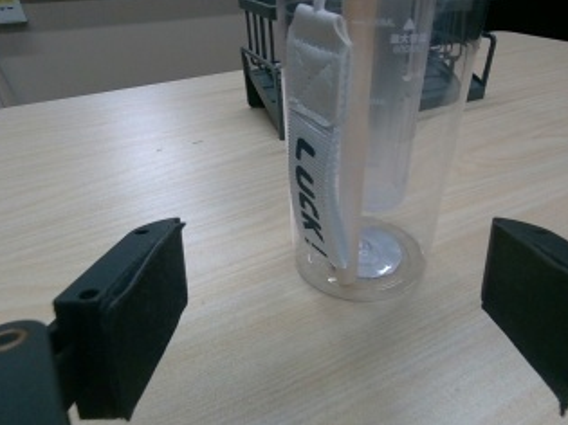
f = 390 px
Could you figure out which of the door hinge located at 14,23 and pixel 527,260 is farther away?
I can't tell, because I don't see any door hinge.

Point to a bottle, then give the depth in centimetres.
368,148, 14.0 centimetres

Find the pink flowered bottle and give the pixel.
No pink flowered bottle in view, so I can't say.

